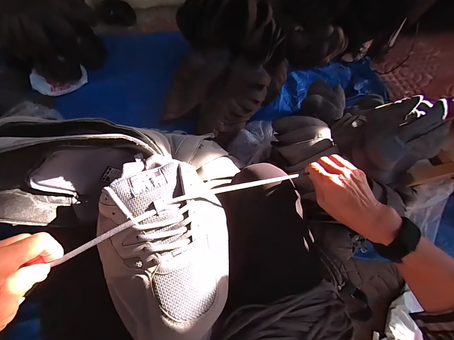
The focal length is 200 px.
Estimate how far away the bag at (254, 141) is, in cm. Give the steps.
Opposite edges: (229, 155), (273, 129)
Physical size ≈ 22.1 cm
Apparent size = √((273 − 229)² + (155 − 129)²) = 51 px
Distance from the camera = focal length × physical size / apparent size = 200 × 22.1 / 51 = 86.7 cm
